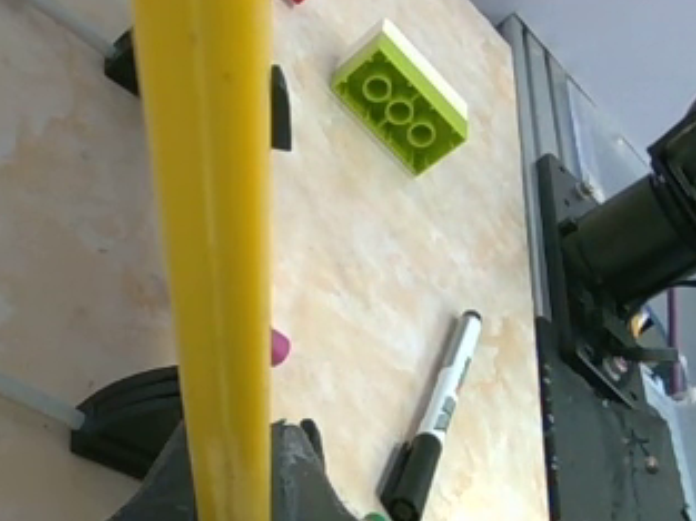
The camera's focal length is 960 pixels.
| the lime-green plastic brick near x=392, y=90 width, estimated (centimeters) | 4 |
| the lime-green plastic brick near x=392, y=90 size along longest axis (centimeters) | 7 |
